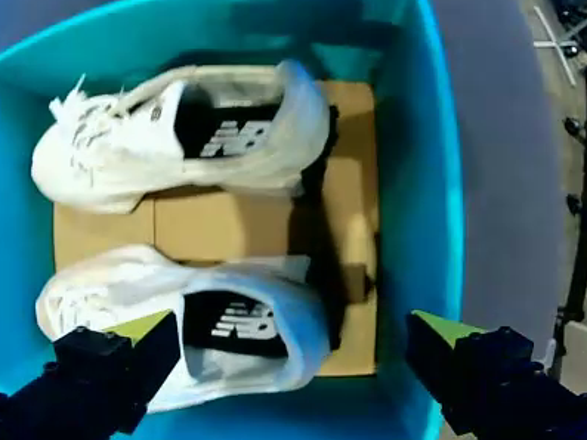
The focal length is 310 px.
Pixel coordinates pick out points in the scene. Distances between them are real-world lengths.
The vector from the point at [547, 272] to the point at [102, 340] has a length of 40 centimeters.
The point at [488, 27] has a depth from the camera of 27 centimeters.
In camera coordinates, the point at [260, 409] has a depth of 21 centimeters.
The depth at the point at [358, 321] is 27 centimeters.
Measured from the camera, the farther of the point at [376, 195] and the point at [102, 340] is the point at [376, 195].
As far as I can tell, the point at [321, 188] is 27 centimeters from the camera.
